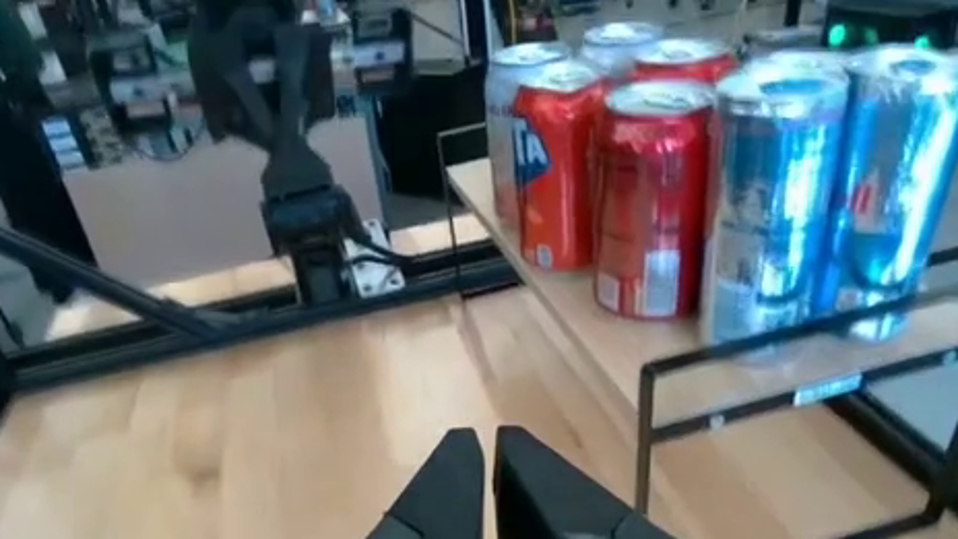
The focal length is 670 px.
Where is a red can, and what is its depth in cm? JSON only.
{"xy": [558, 100], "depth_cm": 39.1}
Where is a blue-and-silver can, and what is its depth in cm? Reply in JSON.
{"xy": [779, 118], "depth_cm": 27.8}
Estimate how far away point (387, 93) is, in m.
0.430
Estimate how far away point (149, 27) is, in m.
0.369
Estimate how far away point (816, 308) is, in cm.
33.4
